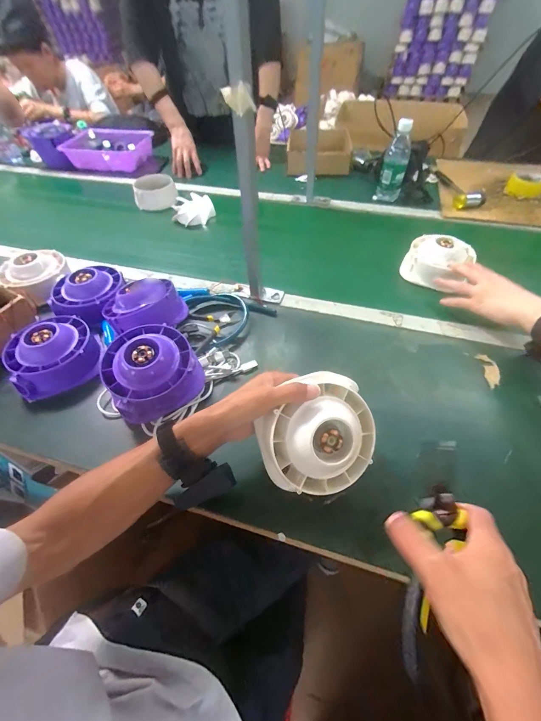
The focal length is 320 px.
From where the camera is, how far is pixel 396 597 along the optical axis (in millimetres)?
867

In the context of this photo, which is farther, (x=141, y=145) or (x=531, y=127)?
(x=141, y=145)

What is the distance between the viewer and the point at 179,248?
0.820 m

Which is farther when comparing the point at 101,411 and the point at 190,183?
the point at 190,183

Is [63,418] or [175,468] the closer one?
[175,468]

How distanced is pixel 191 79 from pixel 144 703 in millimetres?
1613

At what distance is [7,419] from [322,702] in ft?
3.167

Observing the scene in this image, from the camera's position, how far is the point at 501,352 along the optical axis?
0.554 metres

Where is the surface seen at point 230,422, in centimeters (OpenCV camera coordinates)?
(-4.5, 7.0, 35.9)

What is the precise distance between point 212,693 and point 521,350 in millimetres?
684

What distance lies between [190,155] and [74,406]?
1.006 m

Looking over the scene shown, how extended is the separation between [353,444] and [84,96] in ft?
6.636

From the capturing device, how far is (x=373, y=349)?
21.96 inches

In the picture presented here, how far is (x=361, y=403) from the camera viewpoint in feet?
1.249

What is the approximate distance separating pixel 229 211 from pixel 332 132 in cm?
55.4

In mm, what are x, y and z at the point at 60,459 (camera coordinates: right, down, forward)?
(-300, 141, 454)

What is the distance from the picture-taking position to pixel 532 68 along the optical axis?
99.5 centimetres

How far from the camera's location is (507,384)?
1.676 feet

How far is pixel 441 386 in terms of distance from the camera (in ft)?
1.675

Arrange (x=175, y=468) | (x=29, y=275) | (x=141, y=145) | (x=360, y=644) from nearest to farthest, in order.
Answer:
1. (x=175, y=468)
2. (x=29, y=275)
3. (x=360, y=644)
4. (x=141, y=145)

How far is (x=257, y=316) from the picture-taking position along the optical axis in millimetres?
619

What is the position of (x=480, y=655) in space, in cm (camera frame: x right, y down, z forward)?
(12.6, 17.8, 19.2)

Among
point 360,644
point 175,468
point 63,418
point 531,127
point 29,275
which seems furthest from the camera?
point 531,127
